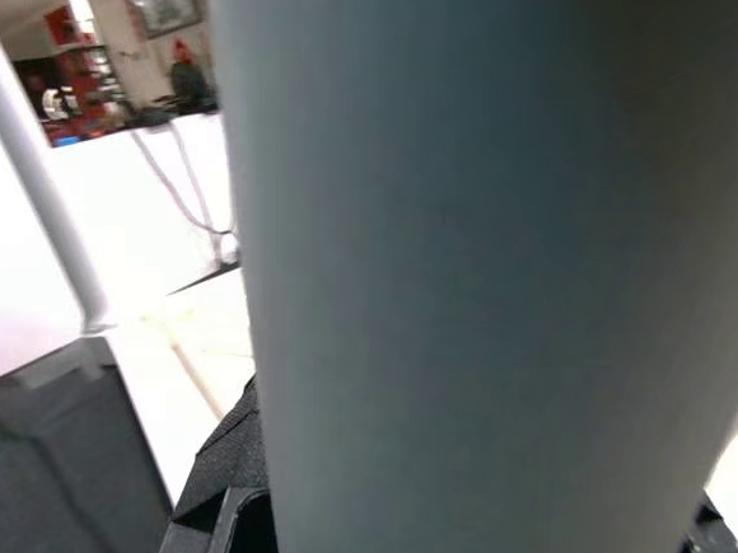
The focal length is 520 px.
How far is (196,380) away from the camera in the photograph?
403 millimetres

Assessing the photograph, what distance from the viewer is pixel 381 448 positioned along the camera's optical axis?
54 millimetres

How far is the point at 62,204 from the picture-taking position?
0.458 m

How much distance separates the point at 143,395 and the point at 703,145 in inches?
16.56

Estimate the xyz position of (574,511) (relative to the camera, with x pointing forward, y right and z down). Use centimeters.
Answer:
(5.4, 2.2, 2.5)

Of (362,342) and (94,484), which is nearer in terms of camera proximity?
(362,342)

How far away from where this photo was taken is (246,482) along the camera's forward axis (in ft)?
0.221

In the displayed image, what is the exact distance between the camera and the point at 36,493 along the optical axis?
34.4 centimetres

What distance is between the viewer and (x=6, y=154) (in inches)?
17.12

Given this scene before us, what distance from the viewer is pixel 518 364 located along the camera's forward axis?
4.6 centimetres

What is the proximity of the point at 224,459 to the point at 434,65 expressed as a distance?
5.9 centimetres

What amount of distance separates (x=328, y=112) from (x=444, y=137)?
1.0cm

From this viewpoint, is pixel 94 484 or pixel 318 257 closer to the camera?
pixel 318 257

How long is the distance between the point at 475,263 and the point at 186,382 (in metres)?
0.395

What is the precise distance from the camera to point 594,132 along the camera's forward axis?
39 millimetres

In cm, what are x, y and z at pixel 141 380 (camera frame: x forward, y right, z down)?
(41.2, -18.5, 8.5)

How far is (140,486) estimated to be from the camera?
318 millimetres

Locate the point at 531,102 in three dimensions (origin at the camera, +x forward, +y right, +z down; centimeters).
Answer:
(3.9, 1.2, -1.3)

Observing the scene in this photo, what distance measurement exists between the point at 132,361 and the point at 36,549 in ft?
0.536

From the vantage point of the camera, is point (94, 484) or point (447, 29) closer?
point (447, 29)

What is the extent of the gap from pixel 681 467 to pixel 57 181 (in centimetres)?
51.9
